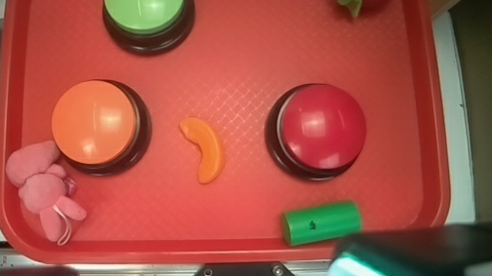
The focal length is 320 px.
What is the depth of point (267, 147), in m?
0.292
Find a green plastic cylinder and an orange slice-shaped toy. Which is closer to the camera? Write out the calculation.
Green plastic cylinder: pixel (320, 222), depth ≈ 26.4 cm
Orange slice-shaped toy: pixel (204, 149), depth ≈ 29.1 cm
Comparison: 26.4 < 29.1
Answer: green plastic cylinder
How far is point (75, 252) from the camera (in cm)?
27.8
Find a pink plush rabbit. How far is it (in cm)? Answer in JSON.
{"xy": [40, 185], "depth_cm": 26.5}
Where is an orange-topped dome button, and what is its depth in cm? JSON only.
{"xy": [95, 124], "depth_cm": 26.3}
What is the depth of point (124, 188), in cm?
29.2
